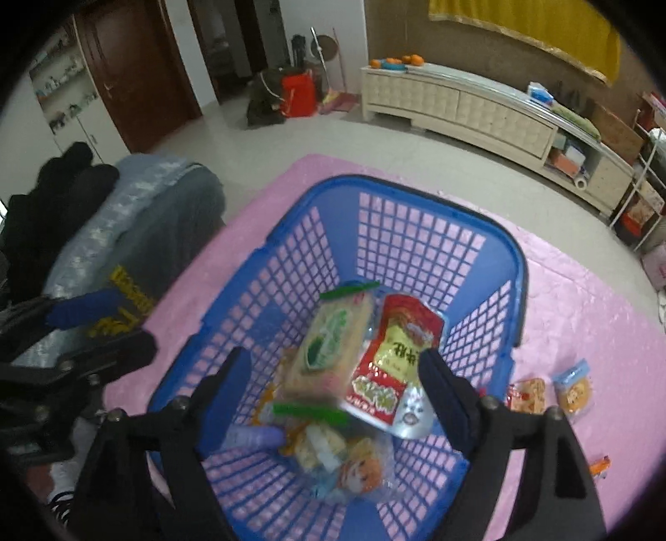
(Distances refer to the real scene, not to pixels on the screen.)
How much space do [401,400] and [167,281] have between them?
587 millimetres

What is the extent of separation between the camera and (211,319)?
146mm

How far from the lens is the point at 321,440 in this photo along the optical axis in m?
0.171

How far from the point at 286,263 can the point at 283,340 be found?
7.9 centimetres

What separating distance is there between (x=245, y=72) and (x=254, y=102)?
2083 mm

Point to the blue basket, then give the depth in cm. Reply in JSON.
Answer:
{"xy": [421, 192], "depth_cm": 18.4}

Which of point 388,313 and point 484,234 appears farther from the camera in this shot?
point 388,313

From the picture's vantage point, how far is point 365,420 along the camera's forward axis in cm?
16.2

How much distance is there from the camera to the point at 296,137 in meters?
1.360

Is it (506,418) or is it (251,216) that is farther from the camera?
(251,216)

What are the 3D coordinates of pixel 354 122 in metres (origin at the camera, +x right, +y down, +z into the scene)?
(0.127, -1.028, 1.394)

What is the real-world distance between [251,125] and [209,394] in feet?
6.629

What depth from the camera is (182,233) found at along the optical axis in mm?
525

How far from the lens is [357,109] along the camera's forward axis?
150.3 cm

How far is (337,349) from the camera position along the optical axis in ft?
0.638

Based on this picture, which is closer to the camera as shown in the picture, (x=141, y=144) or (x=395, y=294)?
(x=395, y=294)

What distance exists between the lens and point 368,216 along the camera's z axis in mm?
219

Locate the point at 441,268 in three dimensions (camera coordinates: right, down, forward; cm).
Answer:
(9.9, -1.3, 21.9)
